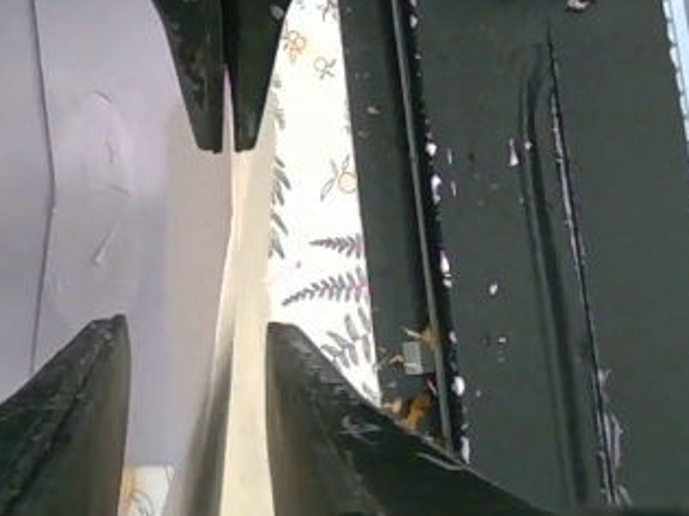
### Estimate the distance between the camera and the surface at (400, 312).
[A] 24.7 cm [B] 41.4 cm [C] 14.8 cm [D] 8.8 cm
[B] 41.4 cm

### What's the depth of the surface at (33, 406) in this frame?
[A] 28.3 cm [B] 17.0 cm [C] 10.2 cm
[C] 10.2 cm

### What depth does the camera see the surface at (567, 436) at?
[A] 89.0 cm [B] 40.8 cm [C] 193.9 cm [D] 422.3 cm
[B] 40.8 cm

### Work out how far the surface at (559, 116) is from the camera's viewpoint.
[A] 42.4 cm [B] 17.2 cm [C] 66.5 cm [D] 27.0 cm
[A] 42.4 cm

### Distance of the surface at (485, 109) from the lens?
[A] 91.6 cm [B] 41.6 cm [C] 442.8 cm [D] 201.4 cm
[B] 41.6 cm

